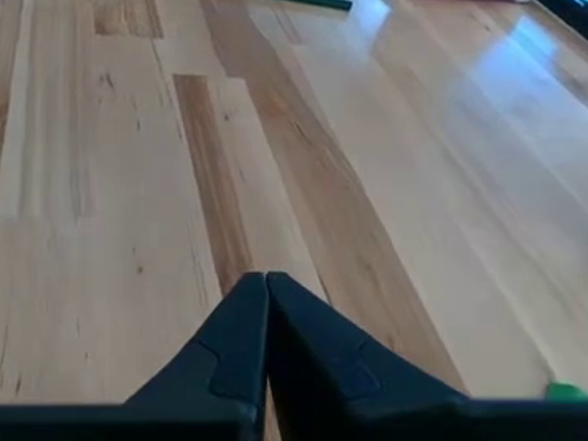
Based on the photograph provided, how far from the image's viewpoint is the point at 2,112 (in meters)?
0.239

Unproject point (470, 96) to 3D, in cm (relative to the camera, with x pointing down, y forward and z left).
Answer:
(-8.7, 38.5, -12.2)

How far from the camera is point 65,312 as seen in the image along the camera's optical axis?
0.594ft

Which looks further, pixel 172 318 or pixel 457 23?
pixel 457 23

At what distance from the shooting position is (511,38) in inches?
18.96

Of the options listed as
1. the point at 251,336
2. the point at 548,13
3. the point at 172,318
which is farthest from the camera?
the point at 548,13

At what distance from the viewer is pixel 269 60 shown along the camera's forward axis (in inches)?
13.57

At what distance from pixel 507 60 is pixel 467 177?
184 mm

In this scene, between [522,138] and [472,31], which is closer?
[522,138]

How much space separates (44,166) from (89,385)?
0.108 meters

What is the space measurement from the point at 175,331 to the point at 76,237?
0.058 m

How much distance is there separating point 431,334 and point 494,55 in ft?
0.995

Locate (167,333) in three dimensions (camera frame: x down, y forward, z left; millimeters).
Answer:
(41, 189, 47)

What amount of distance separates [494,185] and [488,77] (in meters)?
0.136

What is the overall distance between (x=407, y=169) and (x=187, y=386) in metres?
0.257

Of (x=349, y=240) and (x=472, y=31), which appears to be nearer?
(x=349, y=240)

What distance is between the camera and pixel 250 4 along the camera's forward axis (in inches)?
15.55

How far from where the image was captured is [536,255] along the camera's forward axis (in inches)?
11.12

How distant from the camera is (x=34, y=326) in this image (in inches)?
6.84

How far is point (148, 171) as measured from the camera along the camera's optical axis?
242mm

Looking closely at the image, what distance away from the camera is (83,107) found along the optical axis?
0.849 ft

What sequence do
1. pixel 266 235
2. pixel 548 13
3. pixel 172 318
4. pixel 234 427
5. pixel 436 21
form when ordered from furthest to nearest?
pixel 548 13, pixel 436 21, pixel 266 235, pixel 172 318, pixel 234 427

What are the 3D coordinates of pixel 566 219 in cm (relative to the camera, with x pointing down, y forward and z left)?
(-0.1, 31.3, -14.8)
